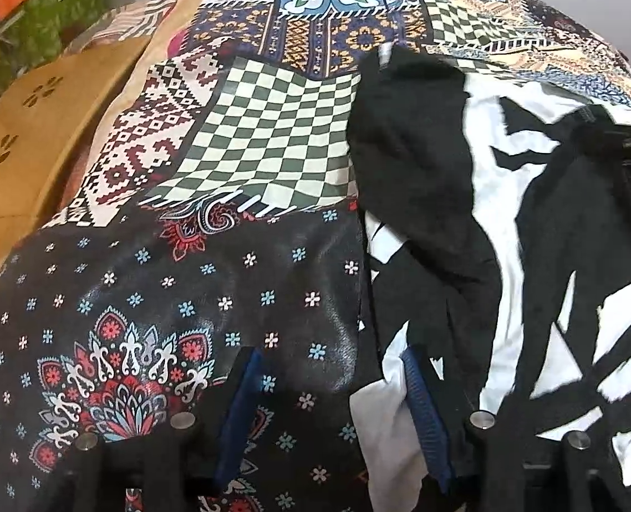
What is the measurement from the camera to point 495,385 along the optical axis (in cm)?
9.7

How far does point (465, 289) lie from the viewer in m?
0.11

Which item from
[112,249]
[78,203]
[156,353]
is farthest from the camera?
[78,203]

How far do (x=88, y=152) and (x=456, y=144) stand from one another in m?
0.36

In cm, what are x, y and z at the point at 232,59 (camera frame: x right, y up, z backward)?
(-7.9, 18.3, -27.2)

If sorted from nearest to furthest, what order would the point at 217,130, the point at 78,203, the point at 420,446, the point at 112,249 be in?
the point at 420,446 < the point at 112,249 < the point at 78,203 < the point at 217,130

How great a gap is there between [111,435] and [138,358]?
3.4 centimetres

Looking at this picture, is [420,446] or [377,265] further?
[377,265]

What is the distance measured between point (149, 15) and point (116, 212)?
62.6 cm

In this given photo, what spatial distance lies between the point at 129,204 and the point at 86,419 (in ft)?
0.38

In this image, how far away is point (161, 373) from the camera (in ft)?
0.38

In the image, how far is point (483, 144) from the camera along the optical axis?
5.28 inches

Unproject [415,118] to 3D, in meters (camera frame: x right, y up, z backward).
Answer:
(0.043, 0.061, -0.136)

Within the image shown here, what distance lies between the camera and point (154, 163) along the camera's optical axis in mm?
217

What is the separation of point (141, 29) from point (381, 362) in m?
0.68

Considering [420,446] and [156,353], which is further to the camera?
[156,353]

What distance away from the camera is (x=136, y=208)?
0.17 m

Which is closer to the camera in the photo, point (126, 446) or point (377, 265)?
point (126, 446)

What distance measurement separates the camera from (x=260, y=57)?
27.9cm

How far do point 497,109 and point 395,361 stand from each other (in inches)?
5.58

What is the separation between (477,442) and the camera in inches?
2.45

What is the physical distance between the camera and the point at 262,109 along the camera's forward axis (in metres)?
0.27

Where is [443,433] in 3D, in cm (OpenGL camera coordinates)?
(3.0, -4.1, -6.8)
